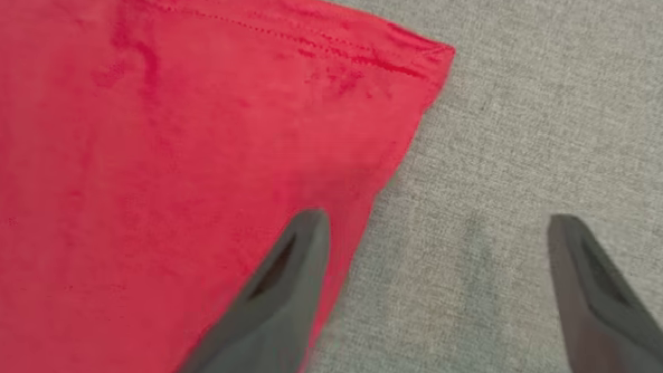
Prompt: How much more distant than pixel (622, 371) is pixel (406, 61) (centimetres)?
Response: Around 11.9 centimeters

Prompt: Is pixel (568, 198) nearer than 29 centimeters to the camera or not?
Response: Yes

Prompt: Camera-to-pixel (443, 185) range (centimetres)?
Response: Around 18.4 centimeters

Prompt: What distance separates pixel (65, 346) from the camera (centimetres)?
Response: Around 18.4 centimeters

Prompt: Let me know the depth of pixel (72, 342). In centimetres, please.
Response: Around 18.4 centimeters

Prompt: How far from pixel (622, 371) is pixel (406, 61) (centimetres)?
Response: Around 13.8 centimeters

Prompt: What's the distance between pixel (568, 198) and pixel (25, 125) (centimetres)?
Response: Around 18.2 centimeters

